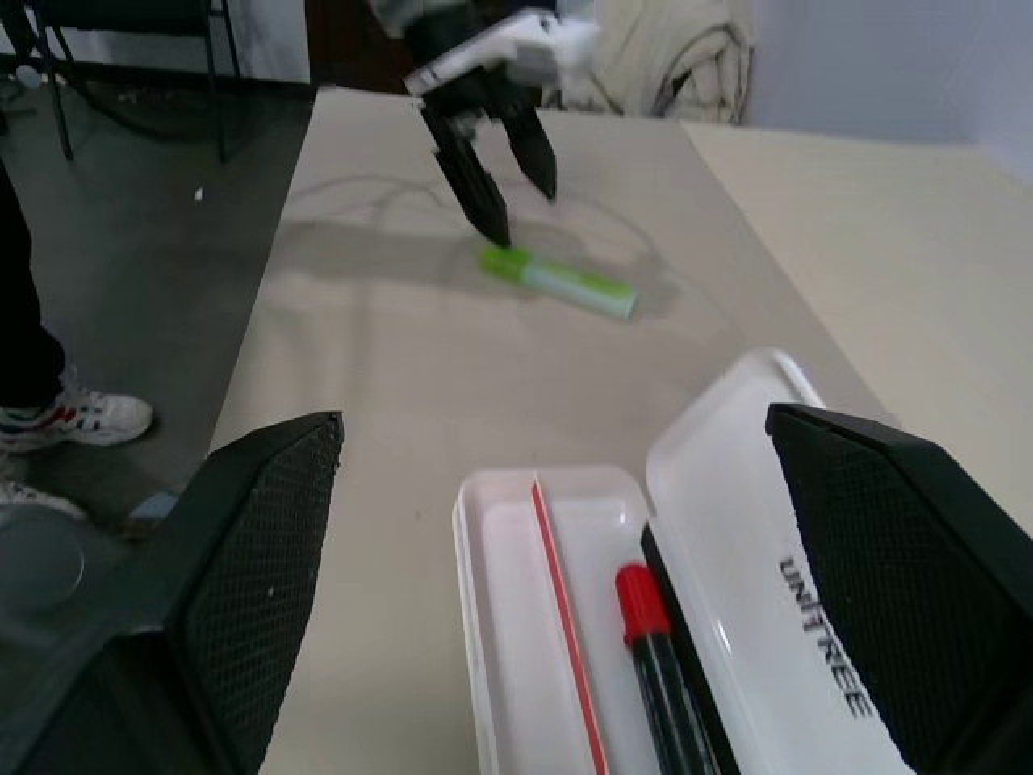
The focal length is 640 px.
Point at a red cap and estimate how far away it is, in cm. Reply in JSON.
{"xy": [643, 612], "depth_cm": 24.8}
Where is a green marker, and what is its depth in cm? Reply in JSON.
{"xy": [514, 265], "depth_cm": 42.3}
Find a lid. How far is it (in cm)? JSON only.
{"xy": [759, 678], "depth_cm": 22.5}
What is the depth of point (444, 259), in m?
0.438
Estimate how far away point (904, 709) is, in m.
0.069
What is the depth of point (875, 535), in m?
0.074
